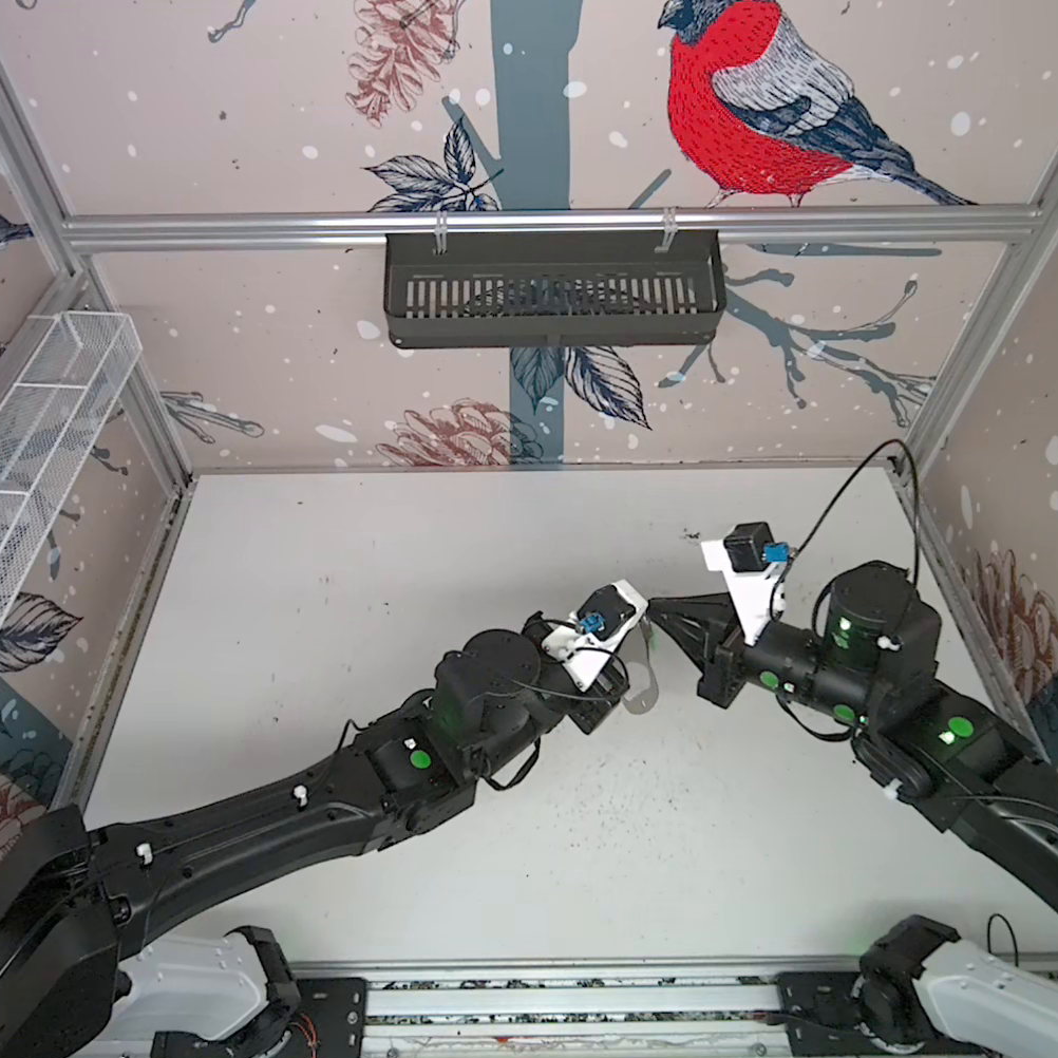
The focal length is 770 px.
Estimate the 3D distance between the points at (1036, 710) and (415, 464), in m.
0.96
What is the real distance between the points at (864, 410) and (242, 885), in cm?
111.6
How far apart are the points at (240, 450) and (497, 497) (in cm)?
43.5
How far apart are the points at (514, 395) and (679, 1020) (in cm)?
84.5
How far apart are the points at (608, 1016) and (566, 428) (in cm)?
81.2
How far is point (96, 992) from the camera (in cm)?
42.7
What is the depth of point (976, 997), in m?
0.59
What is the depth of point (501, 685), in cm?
53.1
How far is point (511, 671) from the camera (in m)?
0.54
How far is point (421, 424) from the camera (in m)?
1.24
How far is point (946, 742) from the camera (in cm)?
51.7
